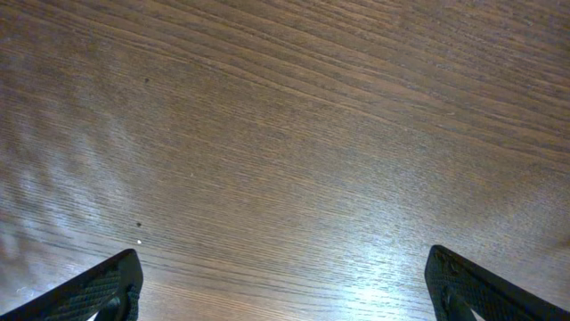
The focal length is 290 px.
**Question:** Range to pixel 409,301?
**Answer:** 23.7 centimeters.

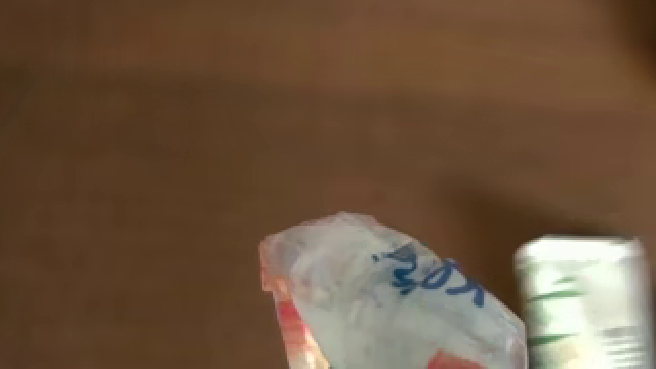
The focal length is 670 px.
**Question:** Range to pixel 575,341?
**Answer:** 25.4 centimeters.

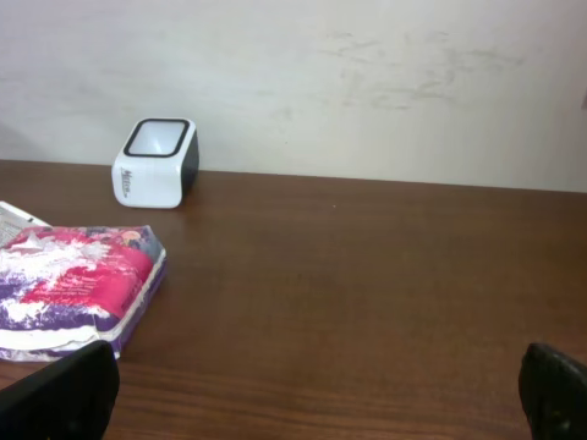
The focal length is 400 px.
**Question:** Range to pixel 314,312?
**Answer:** 36.1 centimeters.

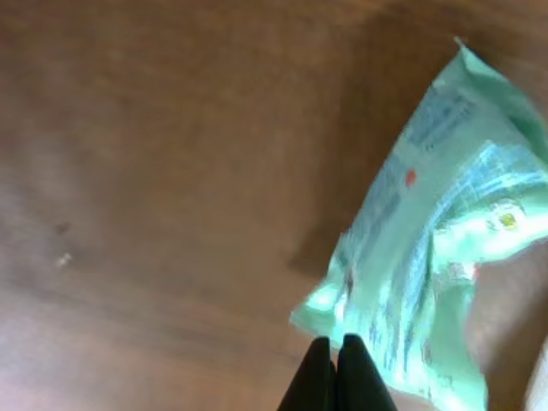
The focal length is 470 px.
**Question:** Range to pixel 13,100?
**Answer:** 20.1 centimeters.

